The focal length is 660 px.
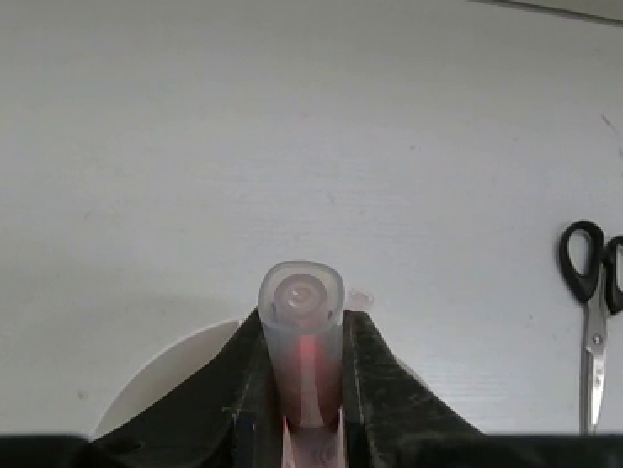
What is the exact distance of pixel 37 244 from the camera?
1.150 feet

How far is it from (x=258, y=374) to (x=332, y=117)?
14.17 inches

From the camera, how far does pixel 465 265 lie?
1.346 ft

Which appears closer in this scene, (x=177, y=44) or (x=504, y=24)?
(x=177, y=44)

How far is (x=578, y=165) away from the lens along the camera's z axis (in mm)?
482

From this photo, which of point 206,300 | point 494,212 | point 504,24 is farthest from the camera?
point 504,24

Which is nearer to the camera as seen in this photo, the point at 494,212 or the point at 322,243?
the point at 322,243

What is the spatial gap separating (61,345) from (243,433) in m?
0.272

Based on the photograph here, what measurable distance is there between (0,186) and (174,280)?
10.7 cm

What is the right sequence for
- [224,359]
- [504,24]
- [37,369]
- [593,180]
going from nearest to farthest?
[224,359] < [37,369] < [593,180] < [504,24]

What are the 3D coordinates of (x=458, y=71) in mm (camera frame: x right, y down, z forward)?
(113, -124, 503)

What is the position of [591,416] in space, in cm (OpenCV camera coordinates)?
(16.5, 10.7, 37.5)

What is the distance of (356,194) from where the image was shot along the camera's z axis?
16.45 inches

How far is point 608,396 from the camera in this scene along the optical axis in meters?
0.386

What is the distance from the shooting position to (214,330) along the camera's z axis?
252mm

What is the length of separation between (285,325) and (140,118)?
31.5 centimetres

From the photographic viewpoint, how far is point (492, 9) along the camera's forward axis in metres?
0.554

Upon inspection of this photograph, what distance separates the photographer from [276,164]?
41.5 centimetres

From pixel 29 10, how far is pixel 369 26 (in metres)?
0.237

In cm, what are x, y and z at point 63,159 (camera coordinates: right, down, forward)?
(-14.0, -4.2, 38.1)

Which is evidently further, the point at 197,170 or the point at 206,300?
the point at 197,170

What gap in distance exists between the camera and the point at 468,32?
0.530 meters

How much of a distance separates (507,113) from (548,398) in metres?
0.219
